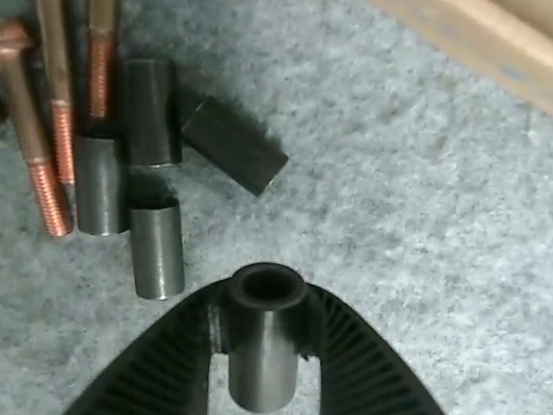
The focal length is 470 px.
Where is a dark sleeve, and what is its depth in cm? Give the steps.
Pixel: (263, 358)
Opposite edges: (270, 264), (270, 412)
Apparent size = 412 − 264 = 148 px
Actual size ≈ 3.9 cm
Depth = focal length × actual size / apparent size = 470 × 3.9 / 148 = 12.4 cm
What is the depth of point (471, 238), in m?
0.17
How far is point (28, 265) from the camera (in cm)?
17.7
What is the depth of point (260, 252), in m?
0.17
